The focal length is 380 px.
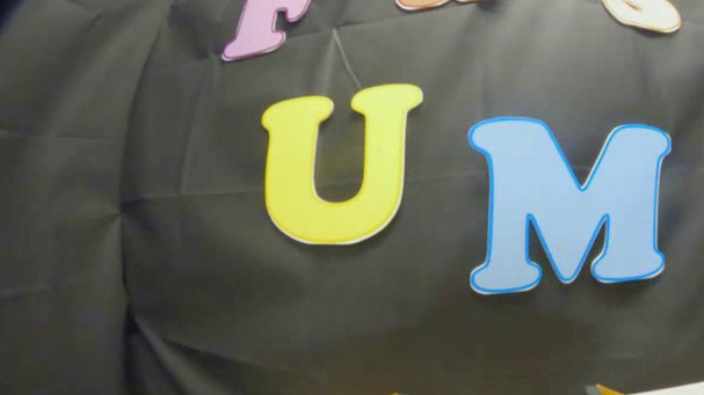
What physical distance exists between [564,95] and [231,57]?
76.2 centimetres

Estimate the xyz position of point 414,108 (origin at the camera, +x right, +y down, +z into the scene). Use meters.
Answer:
(0.107, -0.188, 0.665)

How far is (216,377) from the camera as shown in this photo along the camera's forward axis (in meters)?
0.779

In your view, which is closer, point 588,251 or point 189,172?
point 588,251

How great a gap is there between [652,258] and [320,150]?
661 millimetres

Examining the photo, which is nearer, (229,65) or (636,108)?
(636,108)

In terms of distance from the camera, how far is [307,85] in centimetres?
74.7

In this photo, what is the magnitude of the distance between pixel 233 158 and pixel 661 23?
3.192ft

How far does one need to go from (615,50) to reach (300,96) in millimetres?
641

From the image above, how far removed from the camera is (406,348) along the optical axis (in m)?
0.623

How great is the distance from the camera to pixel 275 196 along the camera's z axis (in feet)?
2.401

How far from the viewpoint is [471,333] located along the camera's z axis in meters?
0.583

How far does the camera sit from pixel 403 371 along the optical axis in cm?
62.4

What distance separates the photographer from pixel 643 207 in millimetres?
497

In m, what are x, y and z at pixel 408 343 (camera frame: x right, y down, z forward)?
(0.089, 0.299, 0.621)

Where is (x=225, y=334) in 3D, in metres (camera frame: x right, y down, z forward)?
(-0.309, 0.323, 0.758)

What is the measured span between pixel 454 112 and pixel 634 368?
0.655 m

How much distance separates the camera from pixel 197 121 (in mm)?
836

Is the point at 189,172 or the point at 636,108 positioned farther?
the point at 189,172

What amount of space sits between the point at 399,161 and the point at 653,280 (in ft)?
1.741

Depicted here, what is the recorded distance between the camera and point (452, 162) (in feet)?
2.060
